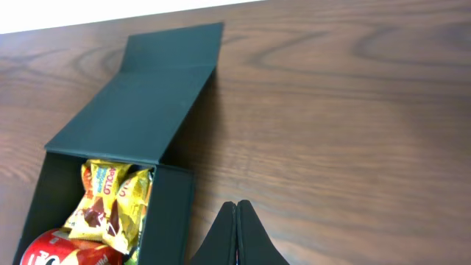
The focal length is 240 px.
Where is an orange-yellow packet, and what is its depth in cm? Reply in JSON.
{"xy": [84, 205], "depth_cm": 32.6}
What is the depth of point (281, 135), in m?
0.297
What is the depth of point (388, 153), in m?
0.250
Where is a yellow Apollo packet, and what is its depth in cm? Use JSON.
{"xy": [120, 234], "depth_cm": 29.7}
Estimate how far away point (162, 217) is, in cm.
25.8
